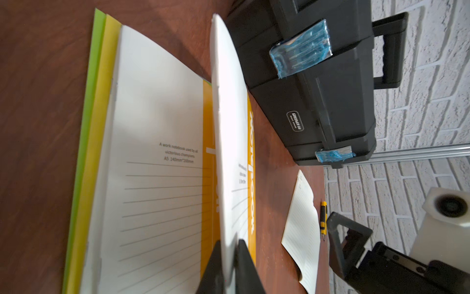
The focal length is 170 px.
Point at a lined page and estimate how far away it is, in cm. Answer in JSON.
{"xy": [152, 225], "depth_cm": 13.0}
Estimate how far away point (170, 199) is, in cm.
14.5
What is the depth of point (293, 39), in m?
0.21
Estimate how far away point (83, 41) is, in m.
0.12
